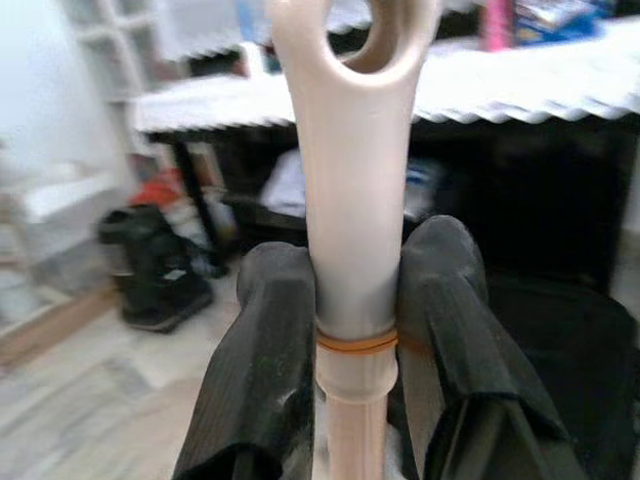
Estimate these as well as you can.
From where the picture was taken, the point at (604, 79) is about 26.6 inches away.
The cream broom handle at (352, 189) appears at a camera distance of 3.1 inches.
Judging by eye, the point at (160, 129) is 51.8 inches from the camera.
The photo places the point at (492, 92) at a depth of 30.4 inches.
The scene depth at the point at (499, 121) is 31.0 inches.
Given the point at (93, 466) and the point at (323, 300), the farther one from the lens is the point at (93, 466).
